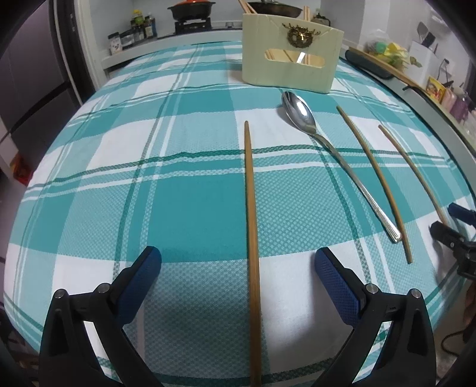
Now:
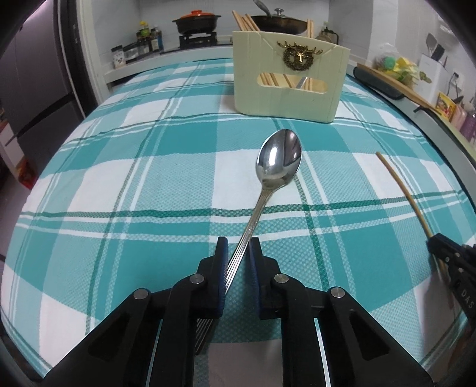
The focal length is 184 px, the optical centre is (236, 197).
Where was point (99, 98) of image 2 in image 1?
[96, 83]
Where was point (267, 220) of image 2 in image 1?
[289, 154]
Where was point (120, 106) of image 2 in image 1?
[127, 83]
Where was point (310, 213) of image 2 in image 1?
[321, 152]
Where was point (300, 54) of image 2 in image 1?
[302, 34]
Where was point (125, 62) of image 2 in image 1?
[122, 49]
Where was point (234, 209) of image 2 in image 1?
[259, 148]
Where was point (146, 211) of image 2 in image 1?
[178, 154]
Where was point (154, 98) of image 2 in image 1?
[162, 74]
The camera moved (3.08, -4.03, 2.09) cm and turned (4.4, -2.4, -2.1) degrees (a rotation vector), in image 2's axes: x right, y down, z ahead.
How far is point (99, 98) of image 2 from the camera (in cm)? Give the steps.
Same point in image 1: (96, 83)
Lens distortion: too large to triangulate
Depth by eye ≈ 52.7 cm
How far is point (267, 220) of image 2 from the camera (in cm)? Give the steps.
Same point in image 1: (289, 154)
Lens distortion: small
Corrected for the turn = (289, 154) rotated by (-4.4, 2.4, 2.1) degrees = (298, 170)
Disparity in y = 170 − 220 = -50 px
Pixels from centre = 170 − 197 = -27 px
Depth = (focal length × move down − pixels from centre × move ahead) ÷ disparity = (184 × (-4.03) − (-27) × 2.09) ÷ (-50) = (-741.52 − (-56.43)) ÷ (-50) = -685.09 ÷ (-50) = 13.7 cm
